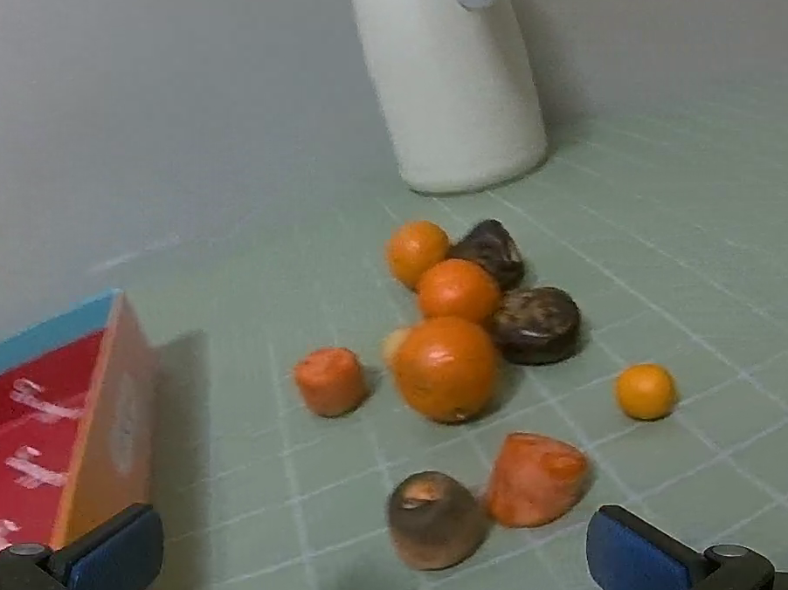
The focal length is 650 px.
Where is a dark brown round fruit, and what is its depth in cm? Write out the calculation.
Position in the image: (437, 524)
Opposite edges: (412, 474), (456, 563)
Apparent span = √((456 - 412)² + (563 - 474)²) = 99 px
True span ≈ 3.2 cm
Depth = focal length × true span / apparent span = 650 × 3.2 / 99 = 21.0 cm
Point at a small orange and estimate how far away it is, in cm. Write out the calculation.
Position in the image: (418, 244)
Opposite edges: (391, 272), (437, 226)
Apparent span = √((437 - 391)² + (272 - 226)²) = 65 px
True span ≈ 3.7 cm
Depth = focal length × true span / apparent span = 650 × 3.7 / 65 = 37.0 cm
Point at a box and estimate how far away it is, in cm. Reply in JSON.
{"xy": [29, 437], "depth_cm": 36.3}
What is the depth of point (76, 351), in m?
0.377
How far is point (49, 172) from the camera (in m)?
0.547
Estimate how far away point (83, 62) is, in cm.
50.9
